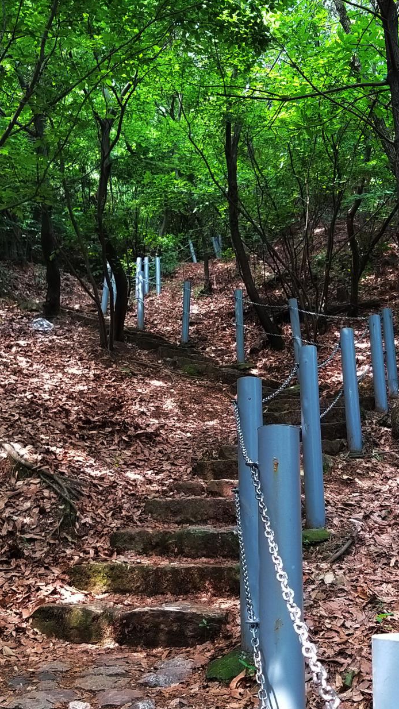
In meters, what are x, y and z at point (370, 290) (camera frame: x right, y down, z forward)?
(3.71, -1.39, 12.74)

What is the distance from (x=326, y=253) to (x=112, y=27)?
334 inches

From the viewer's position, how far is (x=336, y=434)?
262 inches

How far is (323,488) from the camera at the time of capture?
4.71m

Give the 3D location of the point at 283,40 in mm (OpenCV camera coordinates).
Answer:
(1137, -4259, 8101)

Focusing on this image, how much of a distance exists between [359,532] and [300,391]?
3.72 feet

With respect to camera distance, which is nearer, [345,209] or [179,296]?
[345,209]

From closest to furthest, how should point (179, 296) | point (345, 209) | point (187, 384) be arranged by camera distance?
1. point (187, 384)
2. point (345, 209)
3. point (179, 296)

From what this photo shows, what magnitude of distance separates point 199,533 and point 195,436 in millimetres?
2593

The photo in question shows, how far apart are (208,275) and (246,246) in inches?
174

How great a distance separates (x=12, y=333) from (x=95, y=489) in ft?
16.0

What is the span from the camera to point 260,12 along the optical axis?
730 centimetres

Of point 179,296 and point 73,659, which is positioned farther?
point 179,296

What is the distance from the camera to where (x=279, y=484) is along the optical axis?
176cm

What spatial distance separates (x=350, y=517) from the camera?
14.8 ft

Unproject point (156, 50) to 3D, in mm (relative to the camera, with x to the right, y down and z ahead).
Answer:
(-523, -3725, 7334)

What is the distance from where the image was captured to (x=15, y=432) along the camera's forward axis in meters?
5.74

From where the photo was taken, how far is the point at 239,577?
394 cm

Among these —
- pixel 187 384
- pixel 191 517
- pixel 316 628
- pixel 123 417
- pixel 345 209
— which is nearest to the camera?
pixel 316 628

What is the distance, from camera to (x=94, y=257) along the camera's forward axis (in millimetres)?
15591

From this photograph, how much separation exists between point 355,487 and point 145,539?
6.20 feet

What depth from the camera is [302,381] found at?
15.0 feet

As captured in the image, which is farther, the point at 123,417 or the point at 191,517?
the point at 123,417
